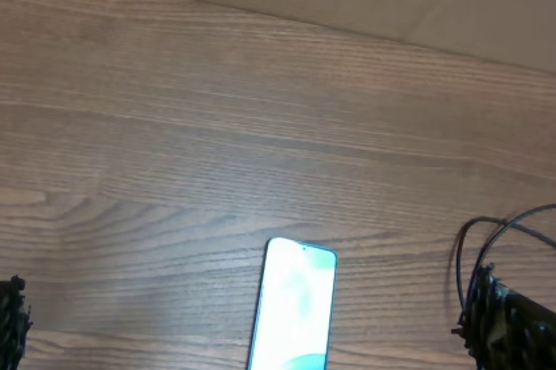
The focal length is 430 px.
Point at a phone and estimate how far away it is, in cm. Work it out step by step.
Location: (288, 360)
Opposite edges: (256, 313), (328, 324)
Apparent span = sqrt((328 - 256)^2 + (324 - 313)^2) = 73 px
Physical span: about 7.4 cm
Distance = focal length * physical span / apparent span = 430 * 7.4 / 73 = 43.6 cm
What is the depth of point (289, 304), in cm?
42.3
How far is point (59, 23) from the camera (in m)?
0.473
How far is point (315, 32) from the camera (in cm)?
54.7
